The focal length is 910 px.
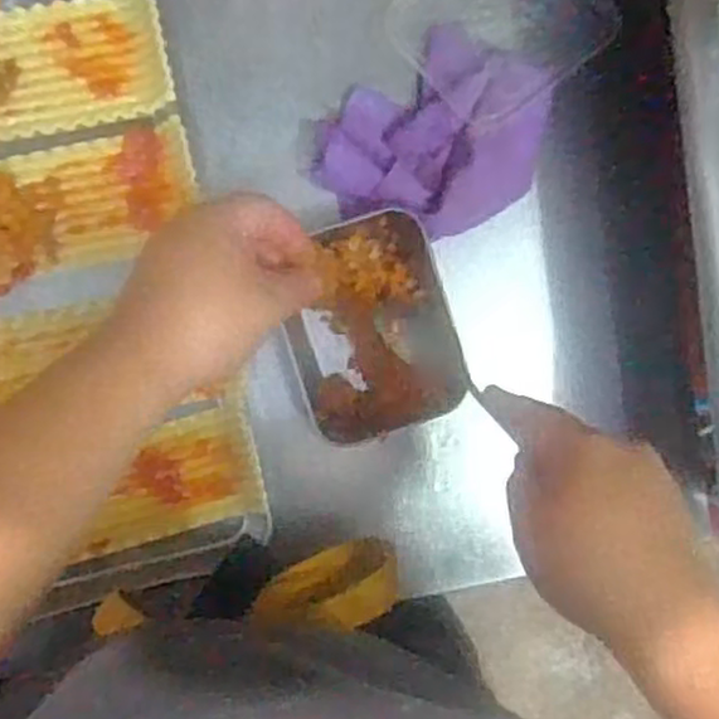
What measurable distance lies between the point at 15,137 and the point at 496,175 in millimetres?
307

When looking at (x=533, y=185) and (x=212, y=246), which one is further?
(x=533, y=185)

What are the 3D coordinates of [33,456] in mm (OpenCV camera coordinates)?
(-135, 40, 369)

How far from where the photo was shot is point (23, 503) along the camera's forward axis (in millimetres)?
360

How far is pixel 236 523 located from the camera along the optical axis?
1.984 feet

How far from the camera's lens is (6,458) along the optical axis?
0.361m

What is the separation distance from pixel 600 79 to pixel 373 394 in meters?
0.255

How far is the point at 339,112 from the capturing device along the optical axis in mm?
603

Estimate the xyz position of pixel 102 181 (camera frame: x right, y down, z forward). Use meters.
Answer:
(-0.164, -0.112, 0.574)

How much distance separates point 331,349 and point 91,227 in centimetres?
17.3

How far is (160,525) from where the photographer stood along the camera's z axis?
590 mm

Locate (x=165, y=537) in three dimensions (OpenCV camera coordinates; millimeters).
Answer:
(-129, 118, 593)

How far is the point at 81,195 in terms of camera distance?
1.869ft

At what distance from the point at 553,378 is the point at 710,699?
0.930ft

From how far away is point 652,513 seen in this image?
41.8 cm

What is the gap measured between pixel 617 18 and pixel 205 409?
0.373 metres

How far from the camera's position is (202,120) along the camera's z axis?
1.956 ft

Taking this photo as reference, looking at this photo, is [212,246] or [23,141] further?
[23,141]

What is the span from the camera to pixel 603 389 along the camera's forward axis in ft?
2.111
